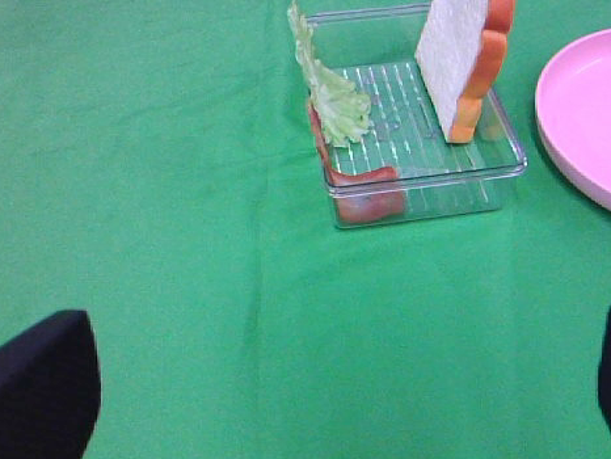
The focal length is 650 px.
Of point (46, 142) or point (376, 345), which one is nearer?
point (376, 345)

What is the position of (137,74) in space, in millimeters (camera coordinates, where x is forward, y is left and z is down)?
(556, 143, -133)

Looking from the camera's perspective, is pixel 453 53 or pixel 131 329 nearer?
pixel 131 329

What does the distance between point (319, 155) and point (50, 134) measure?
0.220 m

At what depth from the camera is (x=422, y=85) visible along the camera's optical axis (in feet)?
1.739

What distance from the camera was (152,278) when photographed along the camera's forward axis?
0.429 m

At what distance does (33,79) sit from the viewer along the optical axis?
0.556m

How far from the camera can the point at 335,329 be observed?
400 mm

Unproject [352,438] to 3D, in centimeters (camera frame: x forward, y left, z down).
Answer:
(36.0, -2.6, 11.2)

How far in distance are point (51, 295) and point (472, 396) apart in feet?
0.869

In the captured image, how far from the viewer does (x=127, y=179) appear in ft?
1.584

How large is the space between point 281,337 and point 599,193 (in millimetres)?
233

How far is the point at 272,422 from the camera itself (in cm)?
36.8

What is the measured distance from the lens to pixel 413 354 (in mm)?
387

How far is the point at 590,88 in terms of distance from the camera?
504 millimetres

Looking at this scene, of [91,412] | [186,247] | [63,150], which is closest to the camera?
[91,412]

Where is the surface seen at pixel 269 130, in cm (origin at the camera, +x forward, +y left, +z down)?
(50.7, 2.8, -7.8)

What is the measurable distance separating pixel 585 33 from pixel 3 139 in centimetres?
49.8

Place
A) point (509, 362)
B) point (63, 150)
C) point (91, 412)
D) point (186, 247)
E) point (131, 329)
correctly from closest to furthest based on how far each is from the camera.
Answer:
point (91, 412)
point (509, 362)
point (131, 329)
point (186, 247)
point (63, 150)

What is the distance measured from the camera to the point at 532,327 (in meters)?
0.393

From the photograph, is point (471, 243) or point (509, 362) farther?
point (471, 243)

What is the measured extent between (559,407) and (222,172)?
10.79 inches

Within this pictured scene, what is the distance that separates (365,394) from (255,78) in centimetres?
29.1
